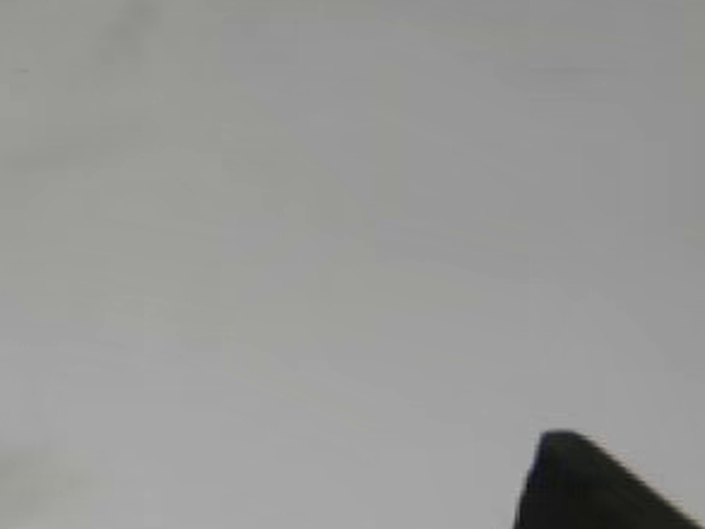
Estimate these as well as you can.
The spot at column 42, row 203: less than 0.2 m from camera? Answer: no
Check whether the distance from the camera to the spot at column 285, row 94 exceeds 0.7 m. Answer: no
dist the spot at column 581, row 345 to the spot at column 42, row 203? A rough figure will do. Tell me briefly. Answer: Around 0.20 m, point to point.
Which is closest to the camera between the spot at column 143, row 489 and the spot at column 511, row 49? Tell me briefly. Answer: The spot at column 143, row 489 is in front.
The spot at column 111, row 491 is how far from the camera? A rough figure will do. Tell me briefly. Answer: Depth: 0.37 m.
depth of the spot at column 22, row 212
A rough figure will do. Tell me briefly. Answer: Somewhere near 0.44 m.
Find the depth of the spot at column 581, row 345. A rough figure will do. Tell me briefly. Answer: I'd say 0.41 m.
